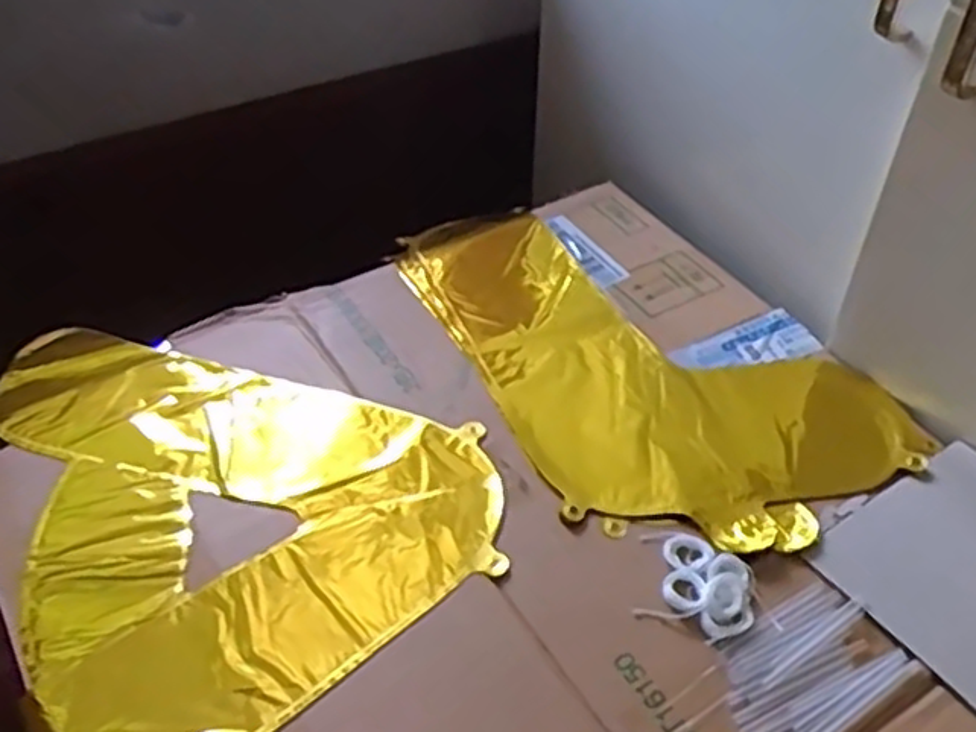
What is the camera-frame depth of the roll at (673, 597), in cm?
55.0
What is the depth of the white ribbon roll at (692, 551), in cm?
57.2
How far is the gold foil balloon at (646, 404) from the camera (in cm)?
71.5
